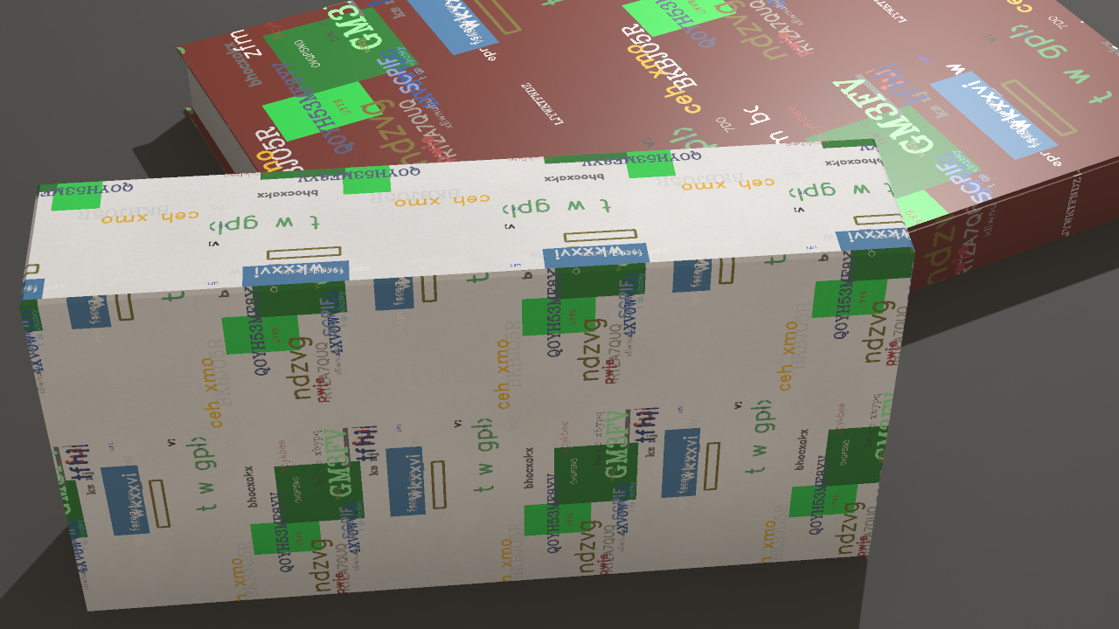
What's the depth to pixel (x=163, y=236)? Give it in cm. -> 40.6 cm.
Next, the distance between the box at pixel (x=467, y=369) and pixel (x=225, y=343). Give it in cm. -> 4.9 cm.
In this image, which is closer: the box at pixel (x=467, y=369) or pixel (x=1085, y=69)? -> The box at pixel (x=467, y=369).
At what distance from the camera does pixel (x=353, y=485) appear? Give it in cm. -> 43.3 cm.
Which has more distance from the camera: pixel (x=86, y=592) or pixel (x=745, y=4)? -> Pixel (x=745, y=4).
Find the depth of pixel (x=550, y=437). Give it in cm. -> 42.9 cm.
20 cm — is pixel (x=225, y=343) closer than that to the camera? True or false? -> False.
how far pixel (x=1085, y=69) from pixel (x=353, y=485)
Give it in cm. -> 26.1 cm.
